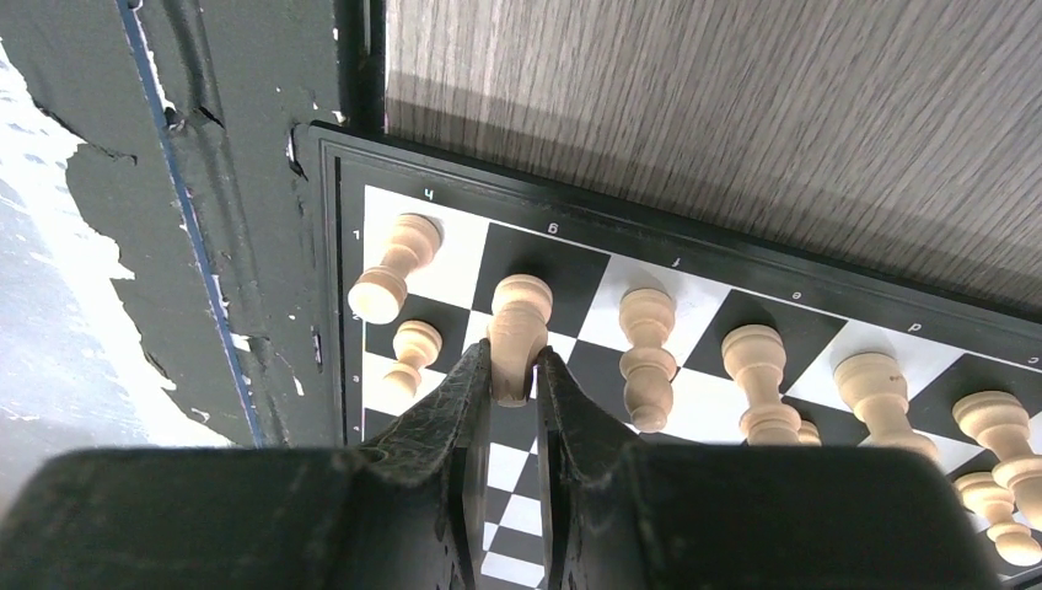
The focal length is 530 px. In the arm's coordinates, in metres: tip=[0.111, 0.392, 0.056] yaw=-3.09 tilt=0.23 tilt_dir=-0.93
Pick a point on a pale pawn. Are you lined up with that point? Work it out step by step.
Pale pawn: pixel (522, 298)
Where the gripper would land: (532, 266)
Error right in the image ≈ 0.001 m
Error up in the image ≈ 0.011 m, after correcting for the viewing angle (in raw pixels, the point is below the landing spot)
Image right, in the arm's axes = (cos(yaw), sin(yaw)) = (cos(-3.09), sin(-3.09)) = (-0.999, -0.052)
Image up, in the arm's axes = (-sin(yaw), cos(yaw)) = (0.052, -0.999)
Move = error right × image right + error up × image up = 0.001 × (-0.999, -0.052) + 0.011 × (0.052, -0.999) = (0.000, -0.011) m
Goal = tip + move = (0.111, 0.392) + (0.000, -0.011) = (0.111, 0.381) m
Length of the move = √(0.000² + (-0.011)²) = 0.011 m
Lined up (within 0.02 m)? 0.011 < 0.02, so yes
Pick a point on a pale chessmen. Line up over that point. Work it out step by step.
Pale chessmen: pixel (377, 294)
Where the gripper would land: (532, 266)
Error right in the image ≈ -0.033 m
Error up in the image ≈ 0.025 m, after correcting for the viewing angle (in raw pixels, the point is below the landing spot)
Image right, in the arm's axes = (cos(yaw), sin(yaw)) = (cos(-3.09), sin(-3.09)) = (-0.999, -0.052)
Image up, in the arm's axes = (-sin(yaw), cos(yaw)) = (0.052, -0.999)
Move = error right × image right + error up × image up = -0.033 × (-0.999, -0.052) + 0.025 × (0.052, -0.999) = (0.034, -0.023) m
Goal = tip + move = (0.111, 0.392) + (0.034, -0.023) = (0.145, 0.369) m
Length of the move = √(0.034² + (-0.023)²) = 0.041 m
Lined up to begin with (within 0.02 m)? 0.041 ≥ 0.02, so no
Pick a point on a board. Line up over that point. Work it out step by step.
Board: pixel (602, 246)
Where the gripper would land: (532, 266)
Error right in the image ≈ 0.021 m
Error up in the image ≈ 0.025 m
Image right, in the arm's axes = (cos(yaw), sin(yaw)) = (cos(-3.09), sin(-3.09)) = (-0.999, -0.052)
Image up, in the arm's axes = (-sin(yaw), cos(yaw)) = (0.052, -0.999)
Move = error right × image right + error up × image up = 0.021 × (-0.999, -0.052) + 0.025 × (0.052, -0.999) = (-0.020, -0.026) m
Goal = tip + move = (0.111, 0.392) + (-0.020, -0.026) = (0.091, 0.366) m
Length of the move = √((-0.020)² + (-0.026)²) = 0.033 m
Lined up to begin with (within 0.02 m)? 0.033 ≥ 0.02, so no
